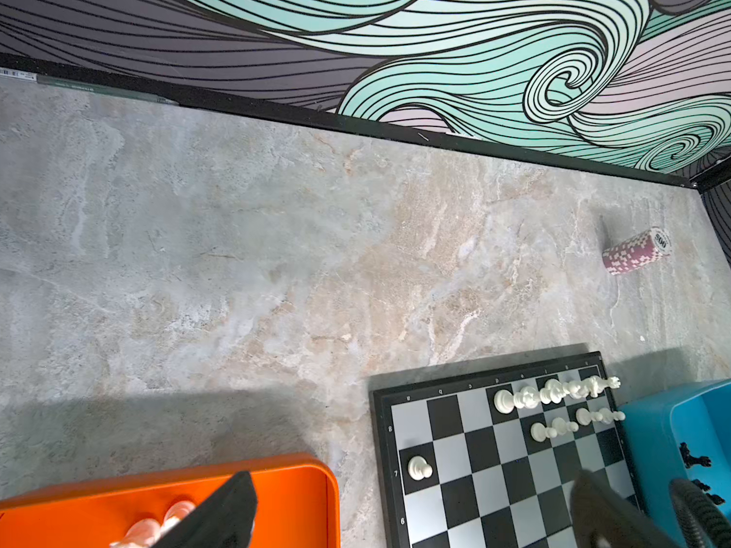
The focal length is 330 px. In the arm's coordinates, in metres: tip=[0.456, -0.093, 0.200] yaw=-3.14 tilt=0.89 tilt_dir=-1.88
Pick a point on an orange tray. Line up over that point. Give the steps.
Orange tray: at (46, 534)
Going straight down, the gripper lands at: (323, 451)
Gap right in the picture ~ -0.156 m
Gap up in the picture ~ -0.038 m
Picture right, in the arm's axes = (cos(yaw), sin(yaw)) = (cos(-3.14), sin(-3.14)) = (-1.000, -0.002)
Picture up, in the arm's axes = (-sin(yaw), cos(yaw)) = (0.002, -1.000)
Move = gap right * picture right + gap up * picture up = -0.156 * (-1.000, -0.002) + (-0.038) * (0.002, -1.000) = (0.156, 0.038) m
New position = tip + move = (0.456, -0.093) + (0.156, 0.038) = (0.612, -0.055) m
Length of the move = sqrt(0.156**2 + 0.038**2) = 0.161 m
Lined up before the move (within 0.02 m)? 0.161 >= 0.02, so no
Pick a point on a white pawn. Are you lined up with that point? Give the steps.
White pawn: at (421, 469)
Going straight down, the gripper lands at: (323, 451)
Gap right in the picture ~ 0.074 m
Gap up in the picture ~ -0.012 m
Picture right, in the arm's axes = (cos(yaw), sin(yaw)) = (cos(-3.14), sin(-3.14)) = (-1.000, -0.002)
Picture up, in the arm's axes = (-sin(yaw), cos(yaw)) = (0.002, -1.000)
Move = gap right * picture right + gap up * picture up = 0.074 * (-1.000, -0.002) + (-0.012) * (0.002, -1.000) = (-0.074, 0.012) m
New position = tip + move = (0.456, -0.093) + (-0.074, 0.012) = (0.382, -0.081) m
Length of the move = sqrt((-0.074)**2 + 0.012**2) = 0.075 m
Lined up (within 0.02 m)? 0.075 >= 0.02, so no
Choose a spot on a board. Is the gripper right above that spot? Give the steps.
Board: at (479, 522)
Going straight down, the gripper lands at: (323, 451)
Gap right in the picture ~ 0.130 m
Gap up in the picture ~ -0.053 m
Picture right, in the arm's axes = (cos(yaw), sin(yaw)) = (cos(-3.14), sin(-3.14)) = (-1.000, -0.002)
Picture up, in the arm's axes = (-sin(yaw), cos(yaw)) = (0.002, -1.000)
Move = gap right * picture right + gap up * picture up = 0.130 * (-1.000, -0.002) + (-0.053) * (0.002, -1.000) = (-0.130, 0.053) m
New position = tip + move = (0.456, -0.093) + (-0.130, 0.053) = (0.326, -0.040) m
Length of the move = sqrt((-0.130)**2 + 0.053**2) = 0.140 m
Lined up (within 0.02 m)? 0.140 >= 0.02, so no
